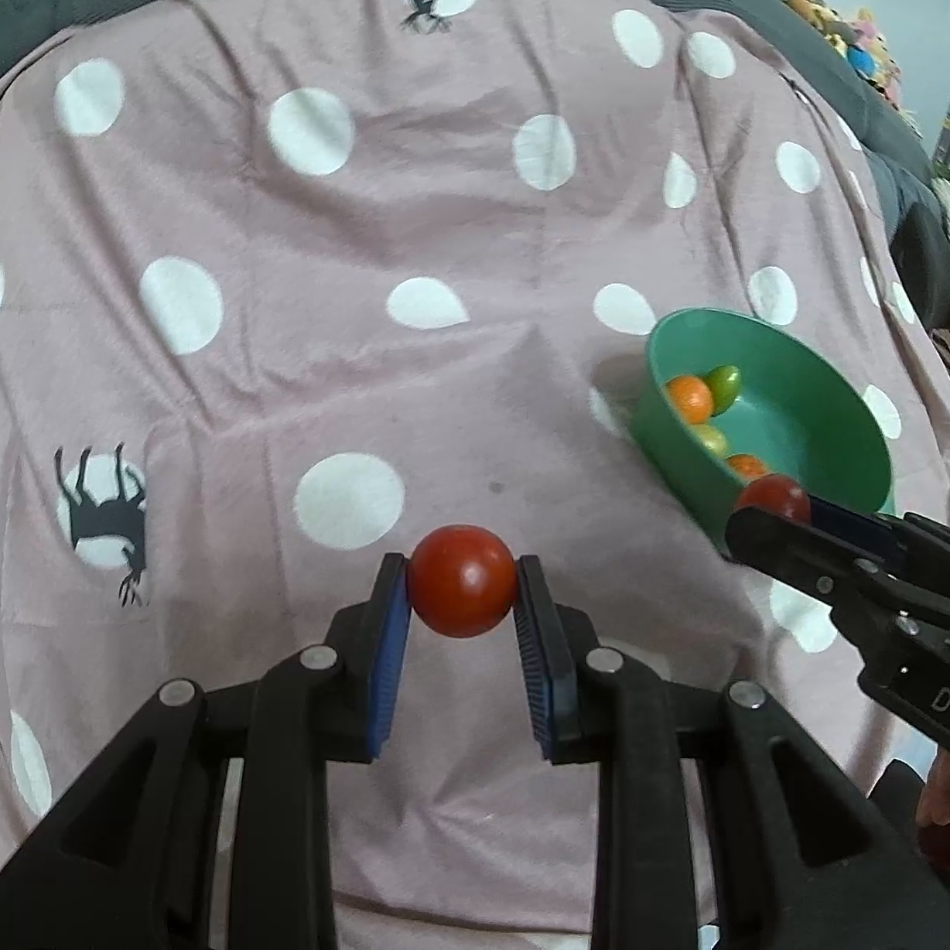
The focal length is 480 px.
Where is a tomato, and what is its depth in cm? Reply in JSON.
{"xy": [463, 574], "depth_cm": 10.4}
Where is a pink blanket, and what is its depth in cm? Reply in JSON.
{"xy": [300, 267], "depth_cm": 32.6}
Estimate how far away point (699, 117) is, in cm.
40.3
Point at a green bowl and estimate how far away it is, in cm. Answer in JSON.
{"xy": [798, 414], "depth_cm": 33.2}
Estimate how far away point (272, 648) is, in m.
0.21
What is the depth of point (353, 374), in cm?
32.5
